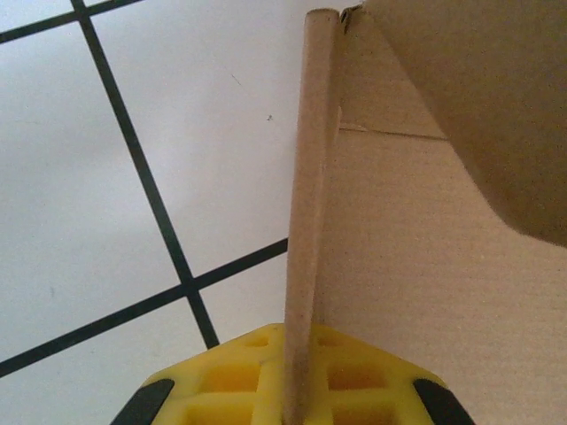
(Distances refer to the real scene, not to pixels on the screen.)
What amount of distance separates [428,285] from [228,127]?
0.08 metres

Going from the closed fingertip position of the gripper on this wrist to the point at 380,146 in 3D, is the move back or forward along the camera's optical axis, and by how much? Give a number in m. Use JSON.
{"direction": "forward", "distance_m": 0.020}

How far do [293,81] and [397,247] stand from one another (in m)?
0.07

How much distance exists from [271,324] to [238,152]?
0.06 meters

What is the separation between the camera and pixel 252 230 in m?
0.11

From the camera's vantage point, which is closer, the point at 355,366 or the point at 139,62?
the point at 355,366

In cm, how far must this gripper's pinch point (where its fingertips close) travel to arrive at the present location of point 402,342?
3.6

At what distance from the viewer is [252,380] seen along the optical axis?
0.238 ft

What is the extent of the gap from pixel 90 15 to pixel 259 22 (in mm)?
58

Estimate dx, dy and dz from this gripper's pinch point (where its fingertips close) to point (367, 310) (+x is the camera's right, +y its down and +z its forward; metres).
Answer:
(0.024, -0.006, 0.010)

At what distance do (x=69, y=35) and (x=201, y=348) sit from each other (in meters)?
0.11

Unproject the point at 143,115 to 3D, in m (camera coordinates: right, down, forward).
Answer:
(-0.045, -0.032, 0.114)

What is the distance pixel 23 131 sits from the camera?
0.361 feet

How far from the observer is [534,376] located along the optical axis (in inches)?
4.10

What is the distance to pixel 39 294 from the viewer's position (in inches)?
4.02

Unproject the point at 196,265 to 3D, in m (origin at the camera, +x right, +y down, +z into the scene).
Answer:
(-0.026, 0.015, 0.107)

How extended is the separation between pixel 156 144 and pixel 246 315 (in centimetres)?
6.1

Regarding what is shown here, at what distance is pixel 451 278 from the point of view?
107 mm

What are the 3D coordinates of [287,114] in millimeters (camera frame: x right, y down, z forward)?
(2, -34, 118)

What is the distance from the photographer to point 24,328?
0.10 m

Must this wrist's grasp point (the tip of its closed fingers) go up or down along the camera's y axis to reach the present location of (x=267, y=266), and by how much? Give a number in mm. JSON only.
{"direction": "up", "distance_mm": 18}

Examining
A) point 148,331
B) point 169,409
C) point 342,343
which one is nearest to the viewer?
point 169,409

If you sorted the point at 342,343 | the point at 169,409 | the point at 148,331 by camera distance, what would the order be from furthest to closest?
the point at 148,331 > the point at 342,343 > the point at 169,409

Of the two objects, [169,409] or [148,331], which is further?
[148,331]

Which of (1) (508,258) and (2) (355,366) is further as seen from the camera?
(1) (508,258)

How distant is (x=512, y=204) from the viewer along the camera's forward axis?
113 millimetres

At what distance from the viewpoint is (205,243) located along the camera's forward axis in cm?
10.8
